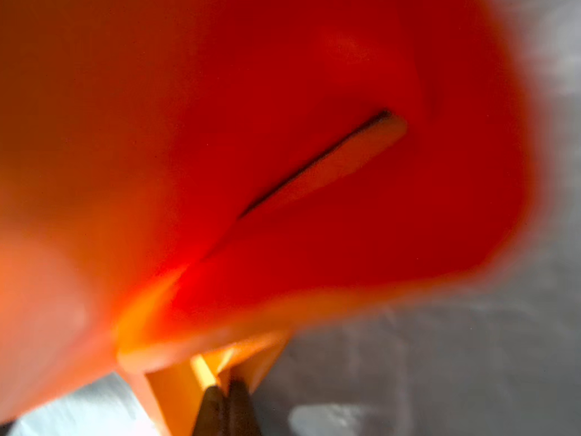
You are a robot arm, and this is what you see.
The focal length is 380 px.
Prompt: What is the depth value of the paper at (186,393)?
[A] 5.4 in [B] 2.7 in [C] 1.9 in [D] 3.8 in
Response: [D]

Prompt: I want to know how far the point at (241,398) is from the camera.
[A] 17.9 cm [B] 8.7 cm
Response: [B]

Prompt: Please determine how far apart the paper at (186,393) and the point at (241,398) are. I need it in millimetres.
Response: 20 mm

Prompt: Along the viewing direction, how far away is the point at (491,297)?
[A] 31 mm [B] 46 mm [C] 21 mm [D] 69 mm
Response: [D]

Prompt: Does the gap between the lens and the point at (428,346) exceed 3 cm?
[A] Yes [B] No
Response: [A]

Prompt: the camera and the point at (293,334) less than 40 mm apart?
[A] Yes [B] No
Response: [B]

